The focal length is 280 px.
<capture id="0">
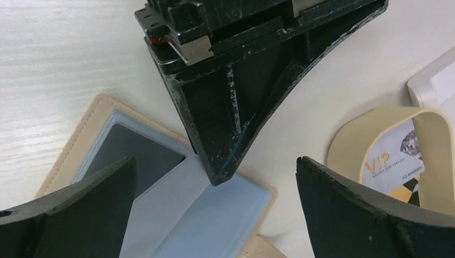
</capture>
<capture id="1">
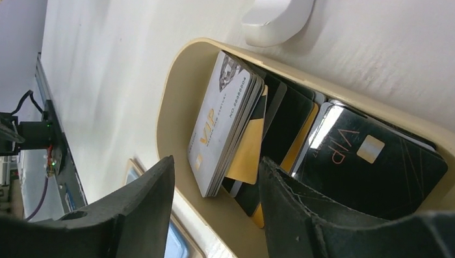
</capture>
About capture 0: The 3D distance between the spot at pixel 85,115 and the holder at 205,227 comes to 11.7 cm.
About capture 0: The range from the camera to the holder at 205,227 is 21.2 cm.
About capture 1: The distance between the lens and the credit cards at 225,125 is 16.5 cm.
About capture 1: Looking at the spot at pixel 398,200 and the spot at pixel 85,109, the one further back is the spot at pixel 85,109.
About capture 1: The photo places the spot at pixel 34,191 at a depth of 81.2 cm.
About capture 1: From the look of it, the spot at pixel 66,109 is 56.0 cm from the camera.
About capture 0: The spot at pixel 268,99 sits 13.6 cm from the camera.
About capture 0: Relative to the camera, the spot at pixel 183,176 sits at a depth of 19.5 cm.
